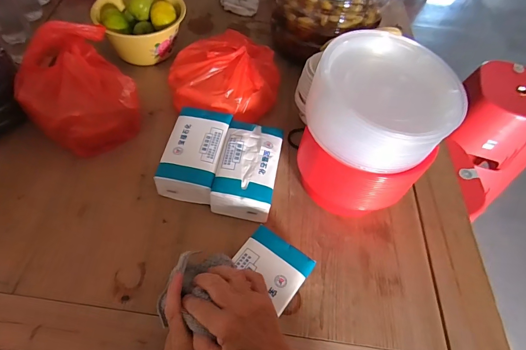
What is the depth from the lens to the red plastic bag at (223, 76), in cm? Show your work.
Edges: (167, 76), (280, 75)
True size across the view ≈ 21.0 cm
Size in the image = √((280 − 167)² + (76 − 75)²) = 113 px
Focal length ≈ 320 px
Distance = focal length × true size ÷ size in the image = 320 × 21.0 ÷ 113 = 59.5 cm
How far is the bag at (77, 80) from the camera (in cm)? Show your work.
Edges: (79, 23), (79, 156)
True size across the view ≈ 22.8 cm
Size in the image = 156 − 23 = 133 px
Distance = focal length × true size ÷ size in the image = 320 × 22.8 ÷ 133 = 54.9 cm
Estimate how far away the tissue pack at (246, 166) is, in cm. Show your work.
Edges: (253, 124), (237, 218)
True size across the view ≈ 15.4 cm
Size in the image = √((253 − 237)² + (218 − 124)²) = 95 px
Distance = focal length × true size ÷ size in the image = 320 × 15.4 ÷ 95 = 51.9 cm
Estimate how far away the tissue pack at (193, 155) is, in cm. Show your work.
Edges: (204, 109), (180, 201)
True size across the view ≈ 15.6 cm
Size in the image = √((204 − 180)² + (201 − 109)²) = 95 px
Distance = focal length × true size ÷ size in the image = 320 × 15.6 ÷ 95 = 52.5 cm
